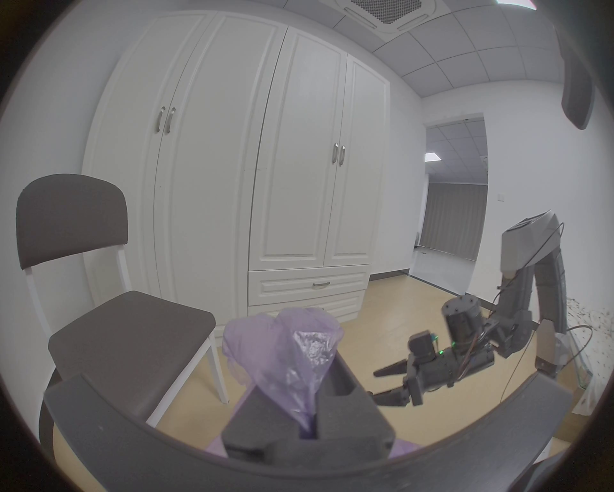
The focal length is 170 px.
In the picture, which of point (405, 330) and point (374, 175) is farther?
point (405, 330)

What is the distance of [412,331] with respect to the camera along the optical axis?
1.02m

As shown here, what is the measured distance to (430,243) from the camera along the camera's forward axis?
528.7 cm

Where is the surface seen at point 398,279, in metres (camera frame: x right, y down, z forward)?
(1.313, 0.466, 2.152)

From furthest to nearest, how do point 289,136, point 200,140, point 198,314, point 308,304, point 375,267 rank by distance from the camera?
point 375,267
point 308,304
point 289,136
point 200,140
point 198,314

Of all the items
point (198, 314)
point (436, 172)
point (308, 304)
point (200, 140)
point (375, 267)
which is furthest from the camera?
point (436, 172)

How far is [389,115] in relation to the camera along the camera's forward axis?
2.847ft

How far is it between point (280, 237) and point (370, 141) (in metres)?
0.78

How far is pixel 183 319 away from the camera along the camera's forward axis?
1.128 ft

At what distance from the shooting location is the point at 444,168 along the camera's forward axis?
401.3cm

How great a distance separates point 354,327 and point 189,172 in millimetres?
1291

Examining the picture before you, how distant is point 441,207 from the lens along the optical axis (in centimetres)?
496.8

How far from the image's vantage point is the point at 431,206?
524.9 centimetres

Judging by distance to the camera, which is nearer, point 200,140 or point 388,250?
point 200,140

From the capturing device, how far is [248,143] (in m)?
0.59

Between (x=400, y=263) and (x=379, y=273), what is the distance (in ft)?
1.59

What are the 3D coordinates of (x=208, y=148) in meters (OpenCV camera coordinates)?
(-0.384, -0.381, 0.528)

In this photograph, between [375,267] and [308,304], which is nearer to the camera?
[308,304]

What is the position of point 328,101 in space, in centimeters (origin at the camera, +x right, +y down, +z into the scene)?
(11.3, -75.0, 68.2)

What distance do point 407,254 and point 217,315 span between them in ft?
8.21

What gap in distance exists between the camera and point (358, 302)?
44.34 inches

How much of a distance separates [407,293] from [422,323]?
597 mm

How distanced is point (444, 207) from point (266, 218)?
6.77 m
